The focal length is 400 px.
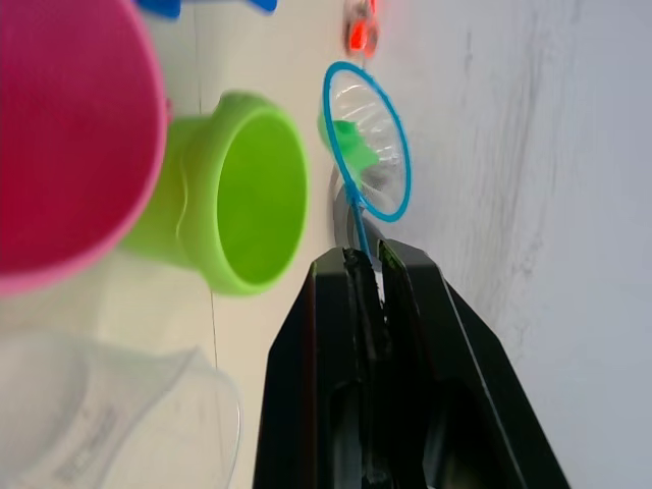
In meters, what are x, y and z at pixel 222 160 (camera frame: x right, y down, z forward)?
(-0.049, -0.039, 0.191)

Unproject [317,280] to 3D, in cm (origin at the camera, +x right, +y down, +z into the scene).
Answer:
(-0.2, 0.7, 7.3)

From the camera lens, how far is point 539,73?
1.800 ft

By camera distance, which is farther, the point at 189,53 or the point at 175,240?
the point at 189,53

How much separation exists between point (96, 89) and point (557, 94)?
1.913 feet

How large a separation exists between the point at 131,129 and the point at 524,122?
1.867 feet

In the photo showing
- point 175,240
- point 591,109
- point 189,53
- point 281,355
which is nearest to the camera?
point 281,355

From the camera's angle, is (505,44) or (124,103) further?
(505,44)

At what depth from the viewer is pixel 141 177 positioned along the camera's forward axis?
157mm

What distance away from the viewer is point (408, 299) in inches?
2.61

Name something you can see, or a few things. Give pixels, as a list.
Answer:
- small green fish [342,138]

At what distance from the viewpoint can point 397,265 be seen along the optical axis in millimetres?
74

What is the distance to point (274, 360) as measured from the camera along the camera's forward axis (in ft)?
0.210

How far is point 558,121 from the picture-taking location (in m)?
0.554

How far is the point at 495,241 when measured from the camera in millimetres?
643

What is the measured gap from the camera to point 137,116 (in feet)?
0.520

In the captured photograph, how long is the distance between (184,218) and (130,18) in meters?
0.090

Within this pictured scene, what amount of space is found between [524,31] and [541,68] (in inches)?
2.23
